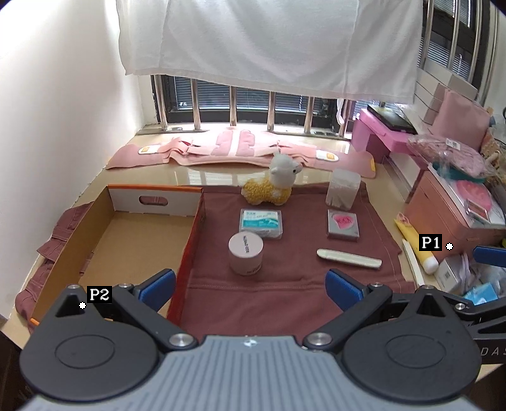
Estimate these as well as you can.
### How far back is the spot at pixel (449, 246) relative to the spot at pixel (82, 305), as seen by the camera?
0.277 meters

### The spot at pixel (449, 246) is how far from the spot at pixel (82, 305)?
0.528 meters

